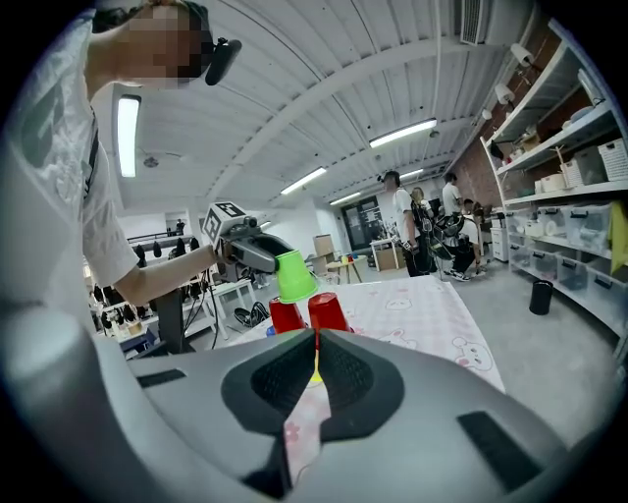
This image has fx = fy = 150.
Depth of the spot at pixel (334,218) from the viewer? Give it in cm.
Around 531.9 centimeters.
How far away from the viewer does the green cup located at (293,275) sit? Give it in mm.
Around 233 millimeters.
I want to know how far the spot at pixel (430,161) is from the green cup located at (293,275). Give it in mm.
Around 5854 millimeters.
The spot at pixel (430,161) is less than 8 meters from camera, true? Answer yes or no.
Yes.
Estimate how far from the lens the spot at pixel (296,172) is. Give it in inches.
Around 129.2 inches.
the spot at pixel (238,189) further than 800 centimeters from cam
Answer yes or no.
No.
